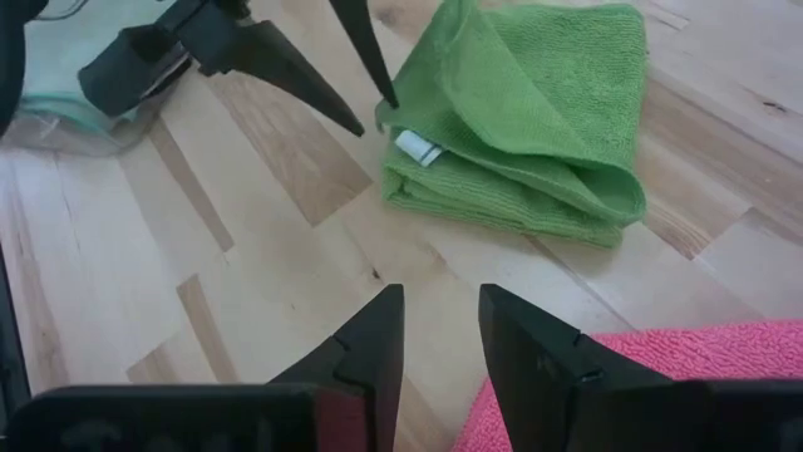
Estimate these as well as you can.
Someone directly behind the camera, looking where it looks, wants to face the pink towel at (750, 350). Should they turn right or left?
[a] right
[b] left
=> a
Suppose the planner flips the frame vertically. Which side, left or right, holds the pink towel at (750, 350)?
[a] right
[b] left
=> a
